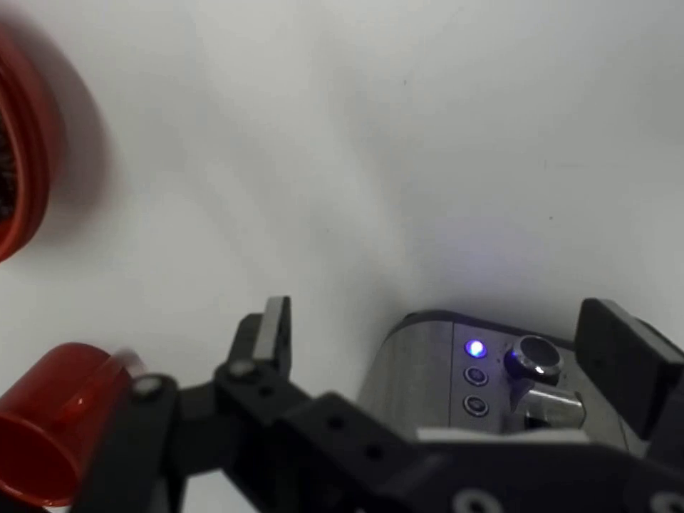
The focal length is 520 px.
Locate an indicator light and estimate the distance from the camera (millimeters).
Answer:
(475, 348), 260 millimeters

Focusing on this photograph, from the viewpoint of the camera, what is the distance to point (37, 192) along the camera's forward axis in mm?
290

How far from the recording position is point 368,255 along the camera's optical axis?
30.5 centimetres

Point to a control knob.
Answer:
(536, 356)

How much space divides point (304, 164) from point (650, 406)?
0.203 metres

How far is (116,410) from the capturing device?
0.334 ft

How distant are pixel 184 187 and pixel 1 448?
0.822ft

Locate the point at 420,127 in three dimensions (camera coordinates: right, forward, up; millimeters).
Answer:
(39, 261, 65)

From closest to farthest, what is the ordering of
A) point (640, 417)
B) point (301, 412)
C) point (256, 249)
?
1. point (301, 412)
2. point (640, 417)
3. point (256, 249)

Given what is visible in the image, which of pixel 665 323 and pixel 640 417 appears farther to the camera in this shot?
pixel 665 323

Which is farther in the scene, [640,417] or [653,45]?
[653,45]

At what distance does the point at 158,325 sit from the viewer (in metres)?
0.373

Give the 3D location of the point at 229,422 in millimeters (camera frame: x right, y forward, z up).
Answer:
(-24, 111, -35)

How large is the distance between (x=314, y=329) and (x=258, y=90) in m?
0.154

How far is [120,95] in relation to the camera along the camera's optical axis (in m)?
0.290

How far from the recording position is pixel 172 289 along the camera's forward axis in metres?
0.352

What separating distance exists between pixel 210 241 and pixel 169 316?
0.250 feet

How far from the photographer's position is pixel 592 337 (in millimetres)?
154

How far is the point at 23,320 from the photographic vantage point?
40.3cm
